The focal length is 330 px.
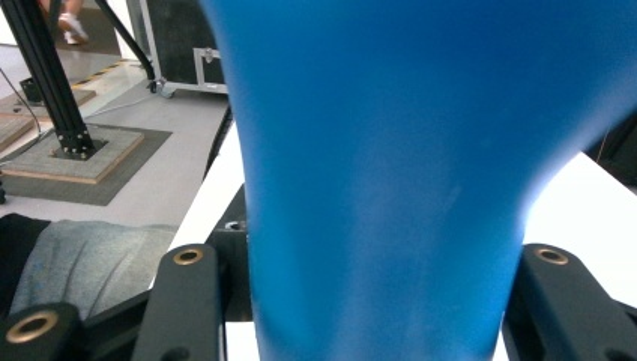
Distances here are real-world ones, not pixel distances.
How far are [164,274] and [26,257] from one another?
1.406ft

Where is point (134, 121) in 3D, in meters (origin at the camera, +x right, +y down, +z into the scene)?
(-1.057, -0.338, 1.872)

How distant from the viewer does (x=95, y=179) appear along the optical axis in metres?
1.398

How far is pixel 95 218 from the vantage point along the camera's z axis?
4.068ft

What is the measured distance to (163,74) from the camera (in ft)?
6.793

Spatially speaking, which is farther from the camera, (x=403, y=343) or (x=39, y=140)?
(x=39, y=140)

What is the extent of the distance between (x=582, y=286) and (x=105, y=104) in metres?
2.434

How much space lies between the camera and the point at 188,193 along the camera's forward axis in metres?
1.406

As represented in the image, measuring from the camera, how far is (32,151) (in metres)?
1.509

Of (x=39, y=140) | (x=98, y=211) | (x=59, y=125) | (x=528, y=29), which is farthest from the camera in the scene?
(x=39, y=140)

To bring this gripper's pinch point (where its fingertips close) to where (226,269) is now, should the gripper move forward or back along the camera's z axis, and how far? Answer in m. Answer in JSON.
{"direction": "back", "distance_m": 0.033}

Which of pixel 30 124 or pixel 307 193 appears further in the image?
pixel 30 124

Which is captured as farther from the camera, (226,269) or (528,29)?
(226,269)

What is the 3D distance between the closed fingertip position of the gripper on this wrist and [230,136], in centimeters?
39.1

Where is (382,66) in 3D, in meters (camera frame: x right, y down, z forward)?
(0.008, -0.013, 0.038)

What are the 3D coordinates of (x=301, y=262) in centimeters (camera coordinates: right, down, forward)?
(-0.3, 1.5, 5.8)

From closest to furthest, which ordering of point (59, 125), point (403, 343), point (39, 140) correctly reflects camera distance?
point (403, 343), point (59, 125), point (39, 140)

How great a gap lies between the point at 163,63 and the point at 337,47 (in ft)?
7.624

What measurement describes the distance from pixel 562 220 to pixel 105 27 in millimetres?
3032

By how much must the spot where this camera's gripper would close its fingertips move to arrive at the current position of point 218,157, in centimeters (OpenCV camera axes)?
(-13.8, -3.6, 31.2)

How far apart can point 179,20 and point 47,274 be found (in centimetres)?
184.9

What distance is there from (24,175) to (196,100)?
1021 millimetres

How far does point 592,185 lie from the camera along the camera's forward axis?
44.2cm

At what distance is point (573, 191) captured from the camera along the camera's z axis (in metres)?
0.427

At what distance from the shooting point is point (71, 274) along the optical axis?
14.65 inches

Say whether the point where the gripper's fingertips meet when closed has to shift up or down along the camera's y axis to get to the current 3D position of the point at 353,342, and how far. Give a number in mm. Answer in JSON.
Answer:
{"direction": "down", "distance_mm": 25}

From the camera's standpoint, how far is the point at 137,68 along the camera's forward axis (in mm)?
2543
